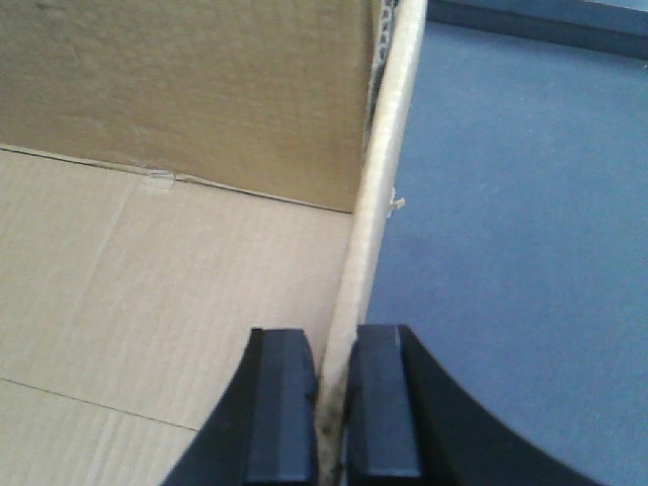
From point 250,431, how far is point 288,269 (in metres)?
0.23

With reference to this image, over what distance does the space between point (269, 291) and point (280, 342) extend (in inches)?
7.97

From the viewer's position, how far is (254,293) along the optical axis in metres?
0.30

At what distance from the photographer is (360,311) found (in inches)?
4.36

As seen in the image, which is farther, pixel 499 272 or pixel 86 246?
pixel 499 272

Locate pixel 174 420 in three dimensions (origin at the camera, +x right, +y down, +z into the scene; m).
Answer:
(-0.080, 0.105, 0.272)

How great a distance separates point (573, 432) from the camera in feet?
1.52

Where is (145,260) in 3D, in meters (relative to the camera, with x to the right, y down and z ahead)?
(-0.111, 0.021, 0.311)

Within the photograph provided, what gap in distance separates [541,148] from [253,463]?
695 mm

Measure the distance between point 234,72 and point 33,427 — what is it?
220mm

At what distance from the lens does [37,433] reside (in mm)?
272

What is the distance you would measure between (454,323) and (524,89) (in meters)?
0.39

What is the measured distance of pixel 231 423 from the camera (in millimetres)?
79

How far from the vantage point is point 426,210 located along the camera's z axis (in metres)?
0.59

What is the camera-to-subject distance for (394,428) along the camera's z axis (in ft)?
0.26

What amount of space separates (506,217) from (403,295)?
7.47 inches

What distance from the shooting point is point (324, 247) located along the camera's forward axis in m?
0.33

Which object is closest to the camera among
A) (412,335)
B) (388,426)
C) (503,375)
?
(388,426)

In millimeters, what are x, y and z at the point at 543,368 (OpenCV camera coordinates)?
(216, 140, 498)

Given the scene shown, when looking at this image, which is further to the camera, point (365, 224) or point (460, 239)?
point (460, 239)

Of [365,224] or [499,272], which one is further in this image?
[499,272]

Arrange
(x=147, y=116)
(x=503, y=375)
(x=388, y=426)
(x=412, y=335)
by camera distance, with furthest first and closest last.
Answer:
1. (x=503, y=375)
2. (x=147, y=116)
3. (x=412, y=335)
4. (x=388, y=426)

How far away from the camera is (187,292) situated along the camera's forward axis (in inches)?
11.87
